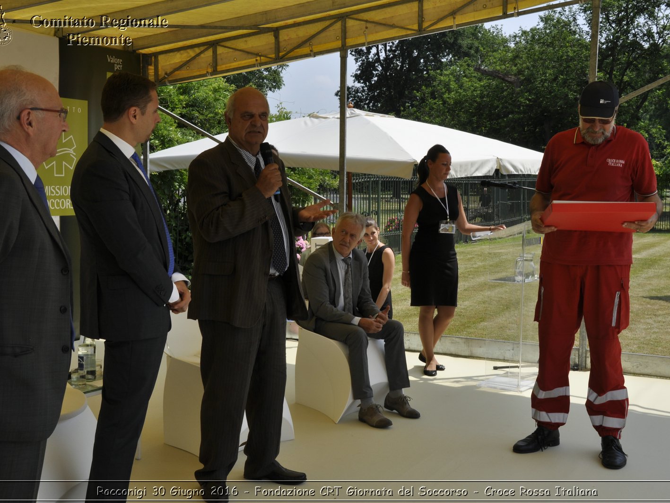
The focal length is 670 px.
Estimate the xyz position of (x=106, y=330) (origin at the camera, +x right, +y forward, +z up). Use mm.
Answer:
(-835, 2464, -287)

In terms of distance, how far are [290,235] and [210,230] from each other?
17.9 inches

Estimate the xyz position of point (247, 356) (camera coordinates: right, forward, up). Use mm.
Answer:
(-392, 2995, -469)

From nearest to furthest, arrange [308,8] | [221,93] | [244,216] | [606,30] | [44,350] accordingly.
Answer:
[44,350] → [244,216] → [308,8] → [221,93] → [606,30]

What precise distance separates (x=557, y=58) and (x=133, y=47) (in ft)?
74.9

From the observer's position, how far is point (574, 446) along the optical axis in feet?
12.4

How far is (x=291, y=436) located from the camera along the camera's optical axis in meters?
3.91

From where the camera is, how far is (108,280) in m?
2.48

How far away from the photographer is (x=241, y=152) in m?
3.03

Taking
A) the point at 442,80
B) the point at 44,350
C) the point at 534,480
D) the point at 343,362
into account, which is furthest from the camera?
the point at 442,80

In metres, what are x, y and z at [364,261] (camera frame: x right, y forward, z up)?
(0.20, 4.59, -0.07)

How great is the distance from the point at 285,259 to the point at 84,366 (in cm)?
182

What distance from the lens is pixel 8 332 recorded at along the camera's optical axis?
1.79m

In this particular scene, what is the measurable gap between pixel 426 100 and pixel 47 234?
28.4m

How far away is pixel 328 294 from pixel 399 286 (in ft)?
41.4

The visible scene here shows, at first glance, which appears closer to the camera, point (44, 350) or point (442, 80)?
point (44, 350)

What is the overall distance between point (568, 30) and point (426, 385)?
81.7ft

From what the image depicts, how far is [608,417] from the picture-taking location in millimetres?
3508

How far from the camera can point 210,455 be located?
3.01 m

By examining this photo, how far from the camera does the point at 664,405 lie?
4.60 metres

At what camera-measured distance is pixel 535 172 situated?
6.76 metres

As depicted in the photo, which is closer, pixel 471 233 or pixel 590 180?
pixel 590 180

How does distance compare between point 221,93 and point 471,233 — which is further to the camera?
point 221,93
